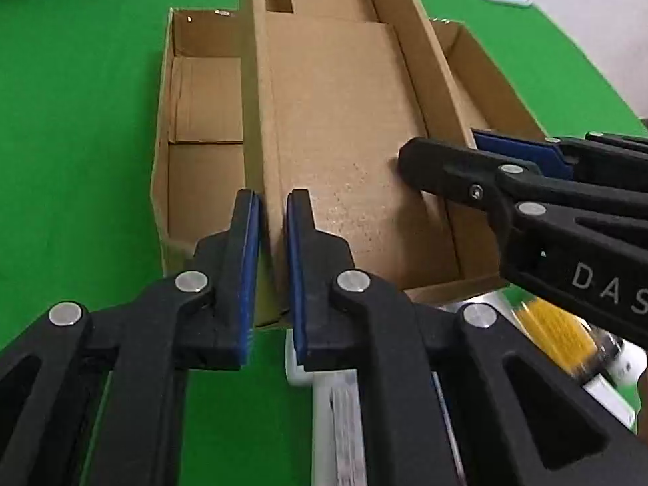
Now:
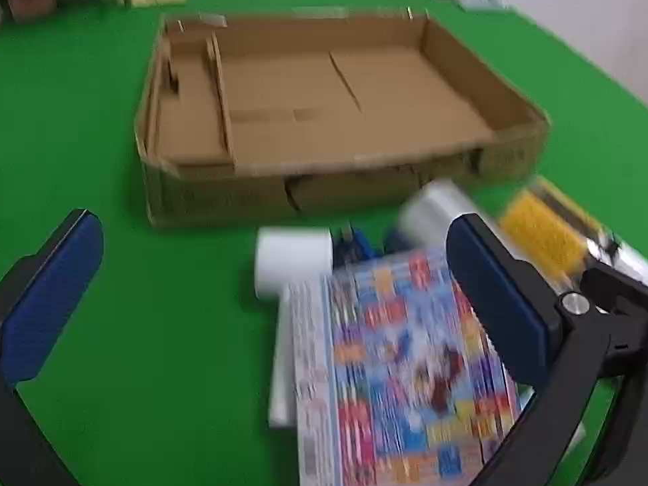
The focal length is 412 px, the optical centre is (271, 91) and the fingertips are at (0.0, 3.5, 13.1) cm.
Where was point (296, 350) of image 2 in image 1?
[336, 450]
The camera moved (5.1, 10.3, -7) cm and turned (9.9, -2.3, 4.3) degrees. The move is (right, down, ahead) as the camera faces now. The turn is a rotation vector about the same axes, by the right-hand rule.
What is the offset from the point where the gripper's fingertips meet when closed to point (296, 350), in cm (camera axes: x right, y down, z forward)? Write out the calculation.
In image 1: (336, 450)
Lens distortion: too large to triangulate
Estimated depth ≈ 22.7 cm
Right of the camera ≈ 1.6 cm
Down from the camera ≈ 16.7 cm
From the fingertips = (right, down, depth) - fingertips = (1.6, 16.7, 22.7) - (0.0, 3.5, 13.1) = (1.6, 13.2, 9.6) cm
Between the fingers? no
